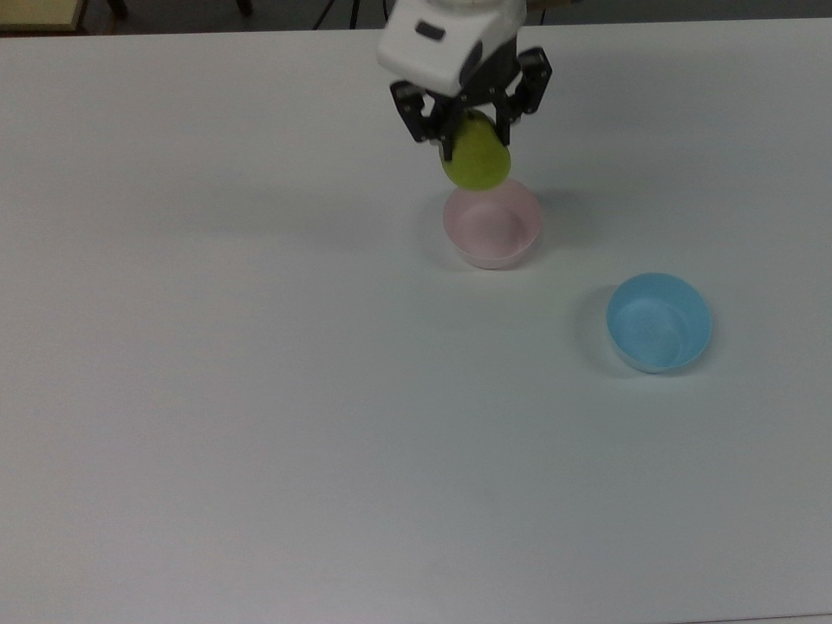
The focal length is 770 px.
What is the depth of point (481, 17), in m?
0.541
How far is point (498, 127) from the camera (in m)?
0.750
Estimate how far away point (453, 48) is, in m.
0.539
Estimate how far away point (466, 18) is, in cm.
54.0
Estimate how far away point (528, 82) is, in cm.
69.5
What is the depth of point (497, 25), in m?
0.553
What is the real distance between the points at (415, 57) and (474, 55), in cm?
4.3
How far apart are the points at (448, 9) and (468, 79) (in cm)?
7.9
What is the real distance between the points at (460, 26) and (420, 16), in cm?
3.0
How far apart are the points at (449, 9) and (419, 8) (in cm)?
2.2
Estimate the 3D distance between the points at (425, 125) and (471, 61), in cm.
15.8
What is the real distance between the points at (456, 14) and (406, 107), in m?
0.130
